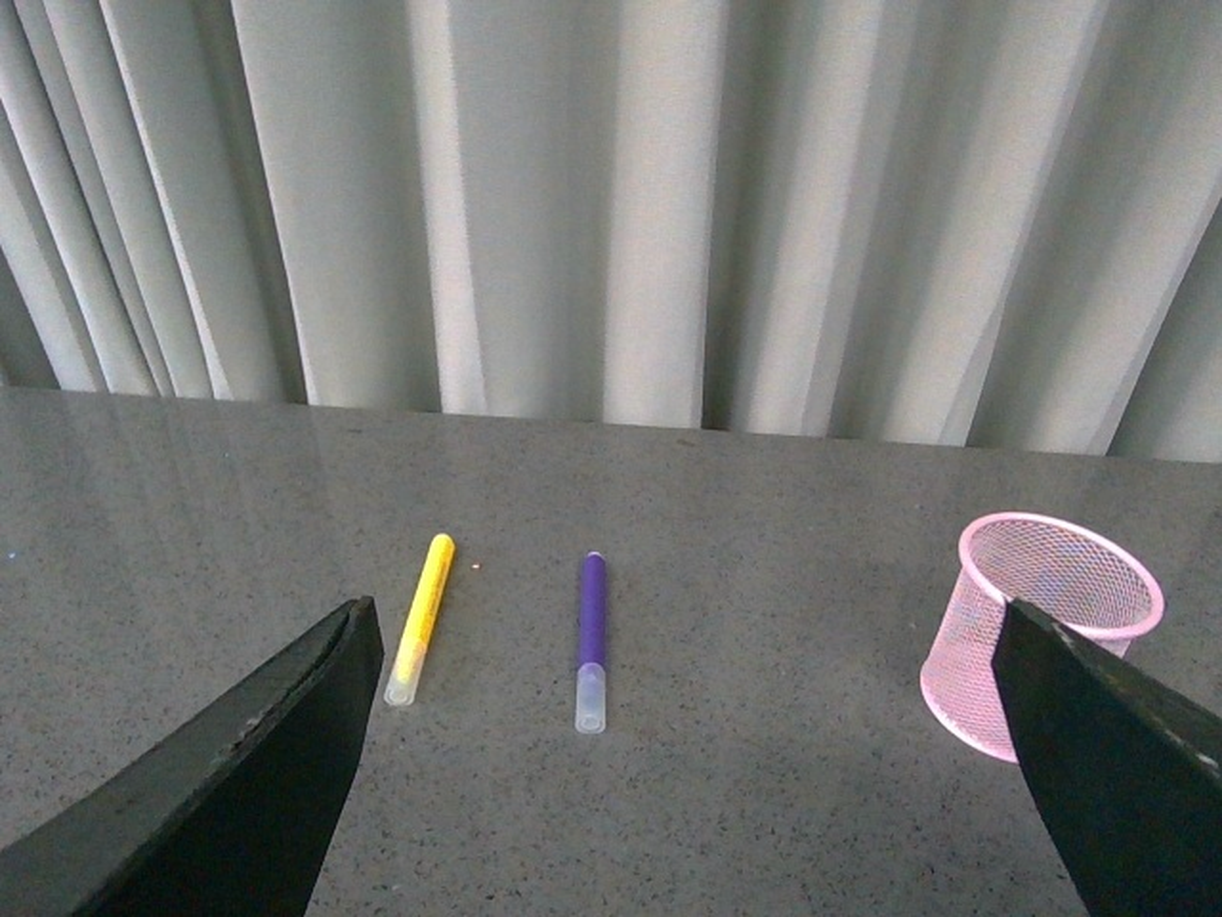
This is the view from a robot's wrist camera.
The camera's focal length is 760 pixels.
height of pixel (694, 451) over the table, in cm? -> 0.0 cm.
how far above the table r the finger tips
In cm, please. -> 24.6 cm.
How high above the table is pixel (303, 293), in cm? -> 11.3 cm.
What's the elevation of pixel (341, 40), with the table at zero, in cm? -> 29.6 cm.
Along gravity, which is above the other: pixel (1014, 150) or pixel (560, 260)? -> Pixel (1014, 150).
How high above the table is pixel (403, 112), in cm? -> 24.9 cm.
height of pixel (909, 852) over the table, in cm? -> 0.0 cm.
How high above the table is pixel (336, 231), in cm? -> 16.1 cm.
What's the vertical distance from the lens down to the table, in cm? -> 31.6 cm.
